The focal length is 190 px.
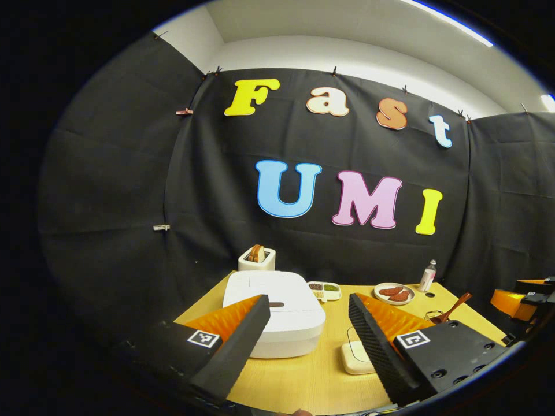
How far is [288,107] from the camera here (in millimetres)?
902

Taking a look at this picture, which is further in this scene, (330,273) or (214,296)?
(330,273)

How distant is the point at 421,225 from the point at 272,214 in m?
0.793

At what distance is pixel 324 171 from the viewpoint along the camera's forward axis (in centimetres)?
87.2

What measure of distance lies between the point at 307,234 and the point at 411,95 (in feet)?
3.846

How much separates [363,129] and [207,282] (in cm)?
129.9

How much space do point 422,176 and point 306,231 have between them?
724 mm

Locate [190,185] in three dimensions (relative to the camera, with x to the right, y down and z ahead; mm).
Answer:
(-489, -144, 945)

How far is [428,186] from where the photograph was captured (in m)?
0.746

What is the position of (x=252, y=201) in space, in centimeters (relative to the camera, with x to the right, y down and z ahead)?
(-12.4, -3.8, 91.7)

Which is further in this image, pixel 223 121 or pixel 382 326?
pixel 223 121

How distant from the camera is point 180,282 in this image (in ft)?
2.993

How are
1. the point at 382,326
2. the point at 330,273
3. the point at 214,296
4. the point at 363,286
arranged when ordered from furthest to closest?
the point at 330,273 > the point at 363,286 > the point at 214,296 > the point at 382,326

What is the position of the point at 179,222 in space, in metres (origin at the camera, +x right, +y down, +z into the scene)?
(-0.552, 0.087, 0.929)

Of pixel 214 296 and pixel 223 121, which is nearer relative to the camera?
pixel 214 296

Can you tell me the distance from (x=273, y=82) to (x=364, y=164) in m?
0.816

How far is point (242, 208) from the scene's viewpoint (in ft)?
3.029

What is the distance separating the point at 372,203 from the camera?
83.3 cm

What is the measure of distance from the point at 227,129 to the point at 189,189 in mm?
426

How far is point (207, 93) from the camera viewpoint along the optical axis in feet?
3.066

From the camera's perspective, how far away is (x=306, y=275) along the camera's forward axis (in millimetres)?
883

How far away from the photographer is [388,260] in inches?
32.07

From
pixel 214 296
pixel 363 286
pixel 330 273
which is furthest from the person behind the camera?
pixel 330 273
